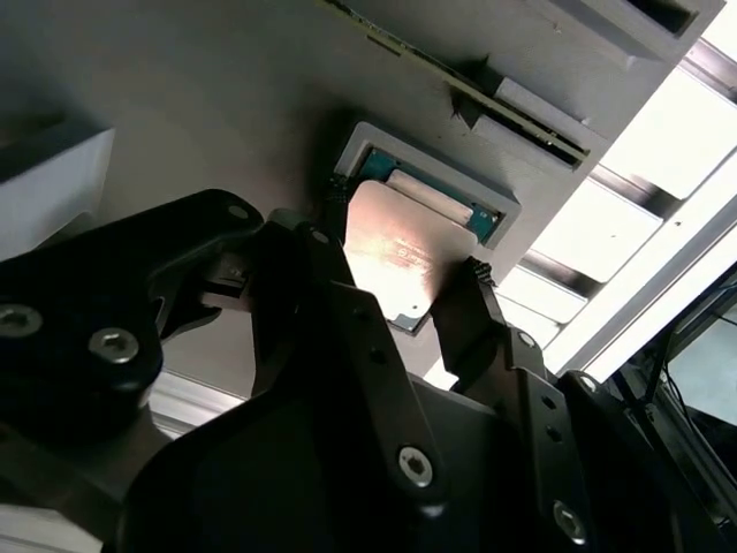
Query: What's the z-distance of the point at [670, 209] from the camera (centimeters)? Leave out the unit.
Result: 16.1
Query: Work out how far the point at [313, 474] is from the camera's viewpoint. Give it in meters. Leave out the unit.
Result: 0.064
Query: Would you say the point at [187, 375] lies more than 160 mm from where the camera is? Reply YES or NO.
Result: YES
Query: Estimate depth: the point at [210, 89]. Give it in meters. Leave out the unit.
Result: 0.136
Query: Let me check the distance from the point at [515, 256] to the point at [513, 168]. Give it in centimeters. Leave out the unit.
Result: 3.4
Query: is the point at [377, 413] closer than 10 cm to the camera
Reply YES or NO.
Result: YES
